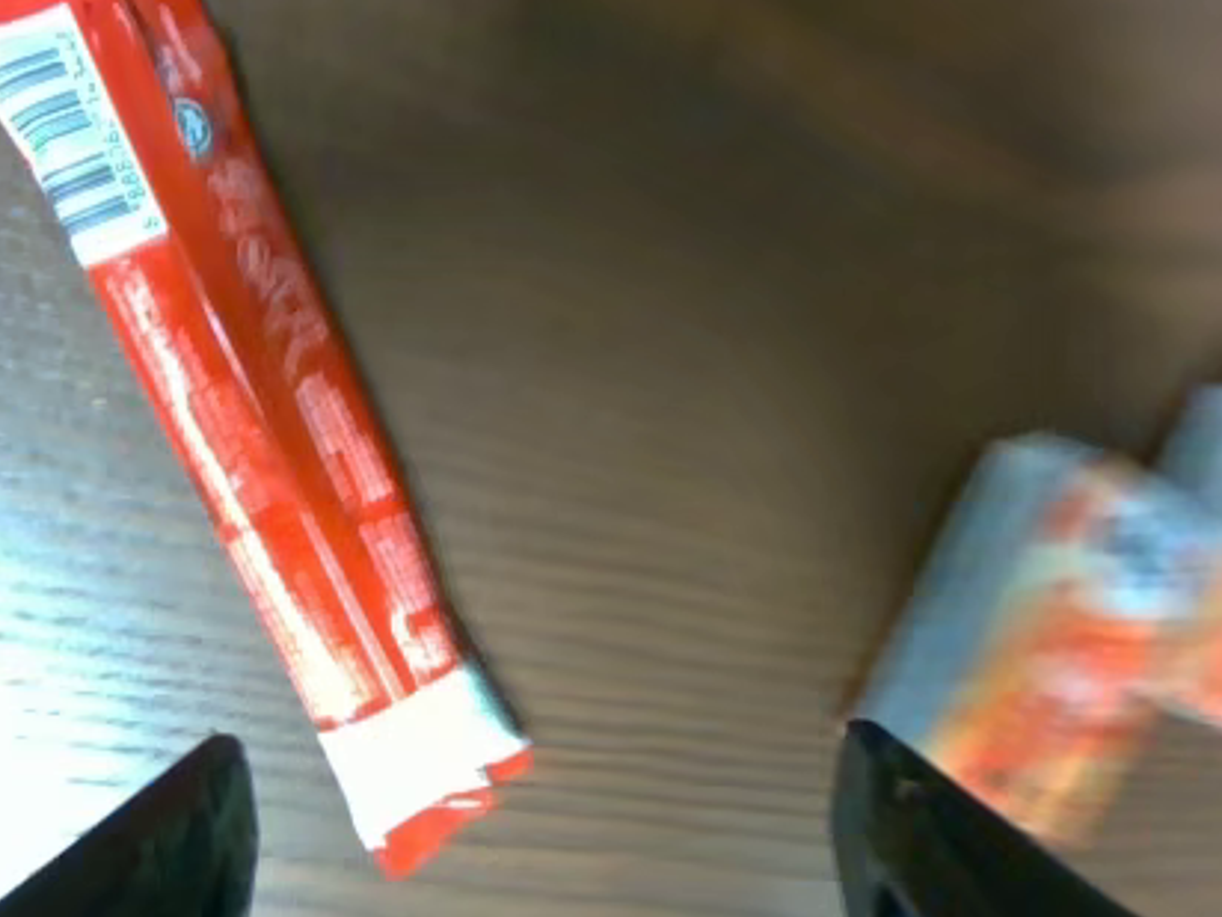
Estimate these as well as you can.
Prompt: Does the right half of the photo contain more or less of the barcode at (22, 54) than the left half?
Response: Less.

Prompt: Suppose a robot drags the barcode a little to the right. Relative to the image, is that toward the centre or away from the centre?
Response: Toward the centre.

